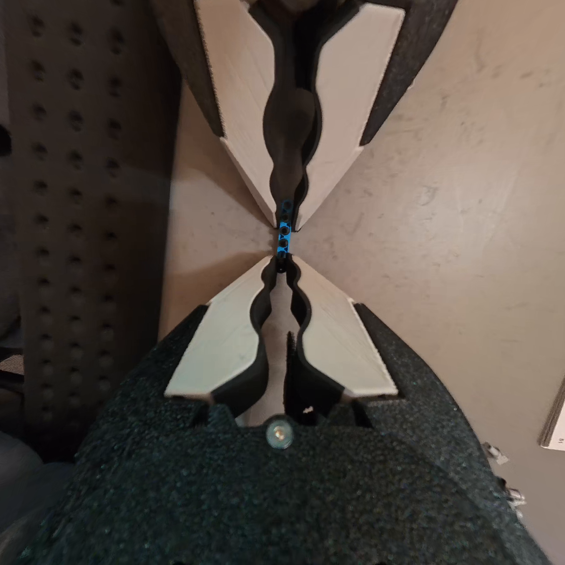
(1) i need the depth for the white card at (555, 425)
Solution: About 0.171 meters
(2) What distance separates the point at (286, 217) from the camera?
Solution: About 0.152 meters
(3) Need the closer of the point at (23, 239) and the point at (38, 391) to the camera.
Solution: The point at (23, 239)
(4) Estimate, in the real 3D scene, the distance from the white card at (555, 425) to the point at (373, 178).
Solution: About 0.220 meters
